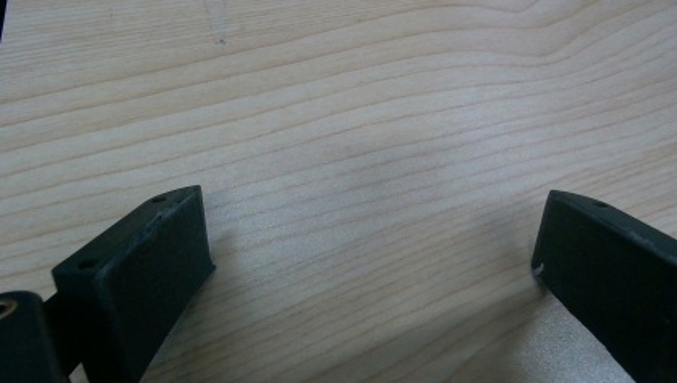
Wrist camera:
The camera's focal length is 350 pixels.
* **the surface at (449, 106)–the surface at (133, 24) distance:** 12.6 cm
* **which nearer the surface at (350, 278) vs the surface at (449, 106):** The surface at (350, 278)
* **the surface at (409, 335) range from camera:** 8.9 cm
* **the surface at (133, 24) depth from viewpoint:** 13.6 cm
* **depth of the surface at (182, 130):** 11.5 cm
